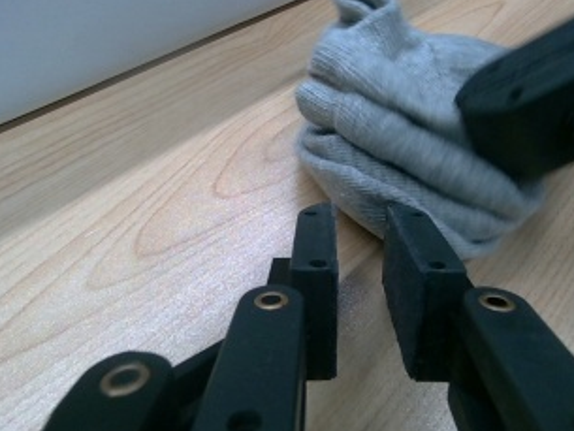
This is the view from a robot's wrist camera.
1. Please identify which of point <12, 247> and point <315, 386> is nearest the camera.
point <315, 386>
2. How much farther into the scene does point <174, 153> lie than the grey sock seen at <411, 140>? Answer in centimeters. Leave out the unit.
5.3
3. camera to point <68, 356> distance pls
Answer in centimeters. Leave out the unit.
10.7
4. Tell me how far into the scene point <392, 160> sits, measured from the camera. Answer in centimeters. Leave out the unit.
9.4
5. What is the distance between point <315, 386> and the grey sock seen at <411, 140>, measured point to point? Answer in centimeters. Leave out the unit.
6.4
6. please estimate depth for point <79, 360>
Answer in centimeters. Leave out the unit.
10.7
